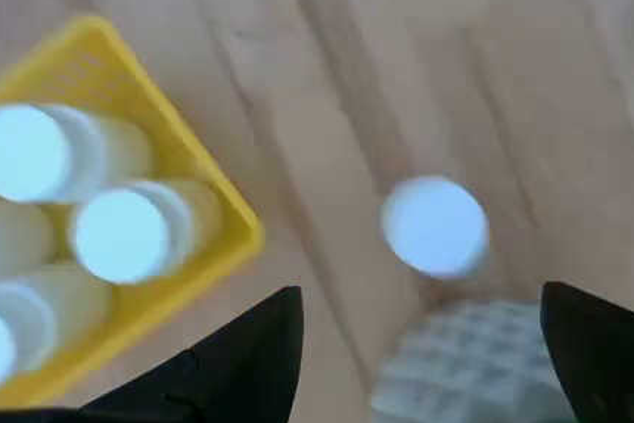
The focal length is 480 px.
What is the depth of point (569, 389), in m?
0.093
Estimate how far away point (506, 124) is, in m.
0.247
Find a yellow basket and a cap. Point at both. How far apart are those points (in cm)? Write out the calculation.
Yellow basket: at (81, 71), depth ≈ 20.1 cm
Cap: at (435, 227), depth ≈ 18.1 cm
Difference across the image ≈ 16.1 cm
Depth difference = 20.1 - 18.1 = 2.0 cm
Straight-line distance = √(difference across the image² + depth difference²) = √(16.1² + 2.0²) = 16.2 cm
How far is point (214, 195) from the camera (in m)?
0.215
